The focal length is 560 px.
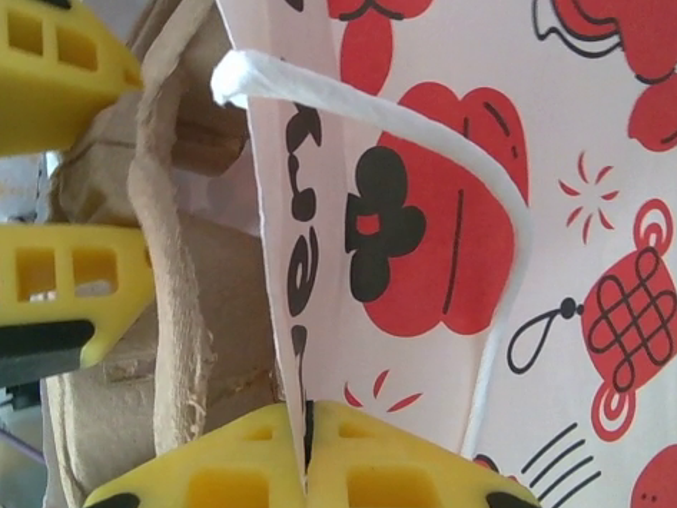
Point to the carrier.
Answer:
(153, 311)

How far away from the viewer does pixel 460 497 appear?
0.212ft

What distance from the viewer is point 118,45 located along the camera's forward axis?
13.5 cm

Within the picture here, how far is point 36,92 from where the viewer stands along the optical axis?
12.2cm

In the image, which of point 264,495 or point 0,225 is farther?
point 0,225

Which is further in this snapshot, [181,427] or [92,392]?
[92,392]

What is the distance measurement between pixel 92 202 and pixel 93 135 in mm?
15

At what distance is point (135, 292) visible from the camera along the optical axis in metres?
0.116

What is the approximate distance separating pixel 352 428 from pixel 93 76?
10.1cm

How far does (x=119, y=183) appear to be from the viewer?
11.5 cm

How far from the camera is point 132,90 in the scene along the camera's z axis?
122 millimetres

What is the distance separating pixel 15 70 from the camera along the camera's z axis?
0.116 meters

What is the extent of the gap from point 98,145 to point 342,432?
7.9 cm

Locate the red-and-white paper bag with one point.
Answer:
(518,166)

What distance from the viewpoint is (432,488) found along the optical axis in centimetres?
6.9

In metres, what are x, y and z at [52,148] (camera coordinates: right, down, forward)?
(-0.077, -0.028, 0.144)

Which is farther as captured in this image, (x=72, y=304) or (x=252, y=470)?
(x=72, y=304)

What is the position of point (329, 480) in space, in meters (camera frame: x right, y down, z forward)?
(-0.001, 0.027, 0.068)

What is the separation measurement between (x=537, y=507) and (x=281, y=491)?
2.8 cm
